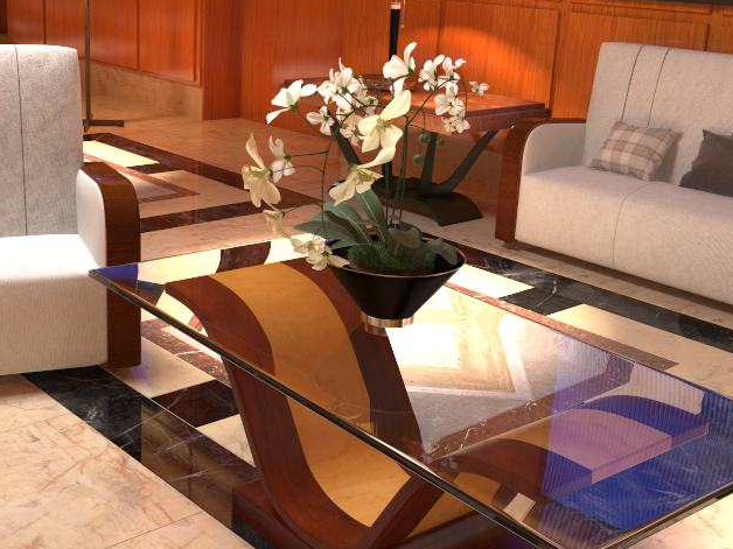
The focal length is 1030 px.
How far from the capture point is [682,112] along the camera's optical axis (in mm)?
4489

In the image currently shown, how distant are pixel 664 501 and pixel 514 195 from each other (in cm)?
307

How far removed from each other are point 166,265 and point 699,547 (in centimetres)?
147

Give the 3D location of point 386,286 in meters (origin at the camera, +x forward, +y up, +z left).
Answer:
(2.22, -0.02, -0.04)

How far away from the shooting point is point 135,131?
7114 mm

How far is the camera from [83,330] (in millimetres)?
3055

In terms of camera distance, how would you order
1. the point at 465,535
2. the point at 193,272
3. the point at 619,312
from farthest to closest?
the point at 619,312 → the point at 193,272 → the point at 465,535

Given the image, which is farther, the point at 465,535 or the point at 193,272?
the point at 193,272

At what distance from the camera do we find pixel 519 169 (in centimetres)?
463

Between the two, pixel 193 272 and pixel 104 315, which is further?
pixel 104 315

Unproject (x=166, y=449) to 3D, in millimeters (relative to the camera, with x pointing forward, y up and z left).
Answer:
(2760, -467, 535)

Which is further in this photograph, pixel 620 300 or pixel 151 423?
pixel 620 300

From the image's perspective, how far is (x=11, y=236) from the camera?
3255mm

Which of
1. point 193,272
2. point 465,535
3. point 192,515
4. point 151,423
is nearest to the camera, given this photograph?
point 465,535

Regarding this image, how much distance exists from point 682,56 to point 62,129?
2682 millimetres

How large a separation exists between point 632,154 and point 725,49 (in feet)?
2.18

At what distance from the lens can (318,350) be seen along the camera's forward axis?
2193 mm

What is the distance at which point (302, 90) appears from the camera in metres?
2.15

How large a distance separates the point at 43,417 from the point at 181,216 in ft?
7.38

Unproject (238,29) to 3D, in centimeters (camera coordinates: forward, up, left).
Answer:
(767, 185, 96)

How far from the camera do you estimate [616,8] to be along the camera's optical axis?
499cm

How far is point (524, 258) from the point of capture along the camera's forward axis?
4674mm

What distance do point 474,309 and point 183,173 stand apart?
12.3 feet
